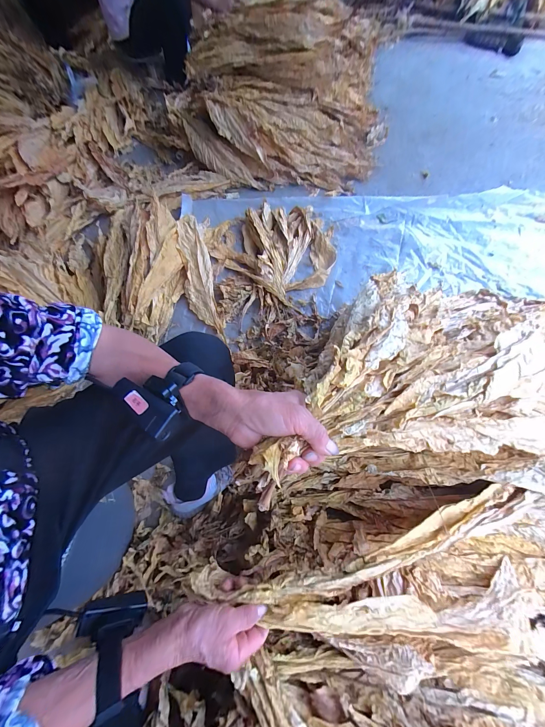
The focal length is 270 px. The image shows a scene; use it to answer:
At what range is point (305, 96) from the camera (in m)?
1.080

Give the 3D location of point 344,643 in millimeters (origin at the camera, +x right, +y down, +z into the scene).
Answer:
(102, 395, 377)

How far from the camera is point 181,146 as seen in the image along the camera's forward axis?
3.790 feet

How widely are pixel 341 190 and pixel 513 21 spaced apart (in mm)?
1804

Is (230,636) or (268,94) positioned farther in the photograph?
(268,94)

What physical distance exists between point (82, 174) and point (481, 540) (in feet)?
5.925

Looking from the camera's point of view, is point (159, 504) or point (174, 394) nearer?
point (174, 394)

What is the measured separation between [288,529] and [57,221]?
1359 mm

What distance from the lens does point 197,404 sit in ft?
0.893

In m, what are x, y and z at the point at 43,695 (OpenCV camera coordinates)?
(-0.217, 0.316, 0.255)

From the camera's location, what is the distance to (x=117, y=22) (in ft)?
4.277

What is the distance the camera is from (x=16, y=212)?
104.7 centimetres

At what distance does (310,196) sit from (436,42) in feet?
4.999

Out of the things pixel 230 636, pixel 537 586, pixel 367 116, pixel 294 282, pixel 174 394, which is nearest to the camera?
pixel 174 394

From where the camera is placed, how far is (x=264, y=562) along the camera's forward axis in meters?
0.465

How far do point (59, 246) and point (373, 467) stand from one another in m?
1.300

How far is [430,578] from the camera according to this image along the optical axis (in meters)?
0.450

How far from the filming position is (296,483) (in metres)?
0.516

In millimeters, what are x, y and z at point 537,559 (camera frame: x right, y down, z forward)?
(461, 341, 466)

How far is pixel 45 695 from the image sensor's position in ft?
0.836

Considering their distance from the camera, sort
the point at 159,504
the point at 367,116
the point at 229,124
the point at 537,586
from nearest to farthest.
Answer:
the point at 537,586 < the point at 159,504 < the point at 229,124 < the point at 367,116

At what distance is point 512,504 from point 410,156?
51.49 inches

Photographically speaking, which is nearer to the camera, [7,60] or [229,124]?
[229,124]
